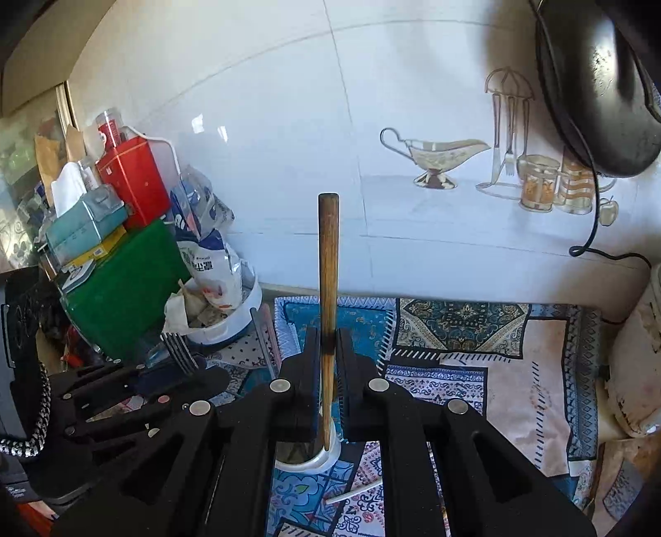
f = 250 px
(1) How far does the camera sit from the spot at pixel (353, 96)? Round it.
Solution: about 25 cm
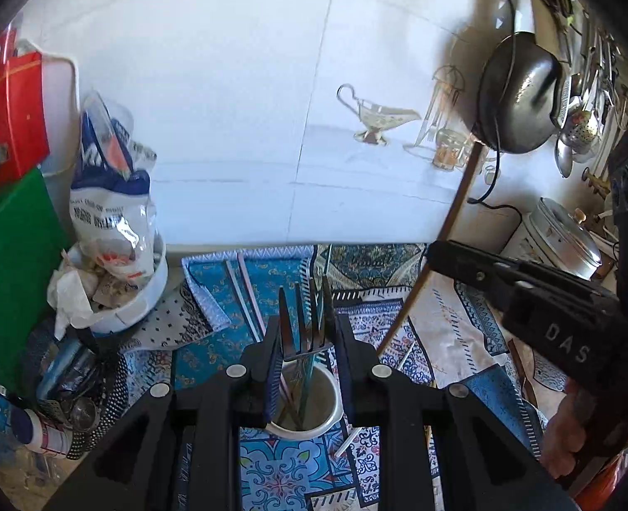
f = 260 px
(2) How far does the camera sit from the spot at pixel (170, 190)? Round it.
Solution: about 33 cm
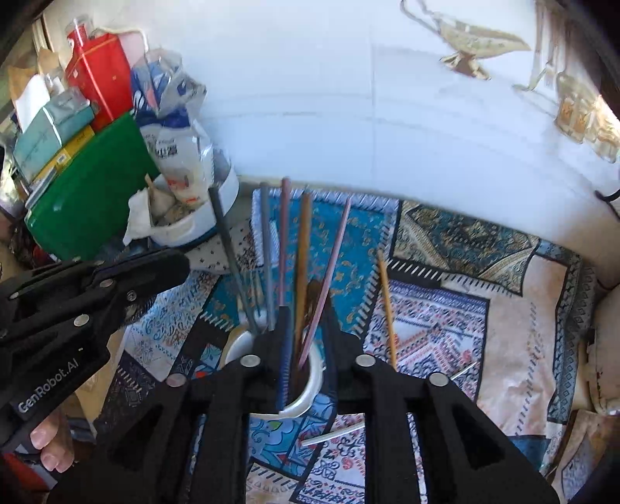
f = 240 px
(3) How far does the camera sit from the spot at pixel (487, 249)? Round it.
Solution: about 29 cm
